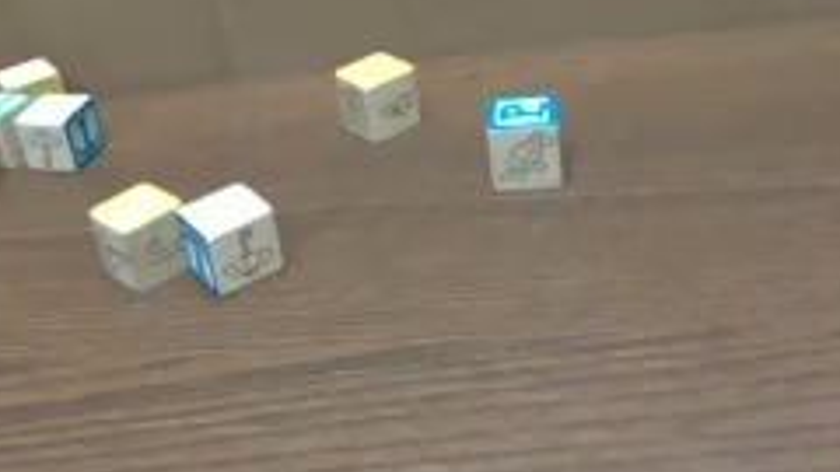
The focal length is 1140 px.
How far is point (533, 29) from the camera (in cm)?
62.2
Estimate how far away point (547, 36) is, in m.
0.622
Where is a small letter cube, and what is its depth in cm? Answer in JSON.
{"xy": [523, 113], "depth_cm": 48.2}
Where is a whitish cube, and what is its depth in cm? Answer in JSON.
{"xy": [232, 249], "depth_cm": 45.2}
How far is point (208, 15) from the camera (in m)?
0.648
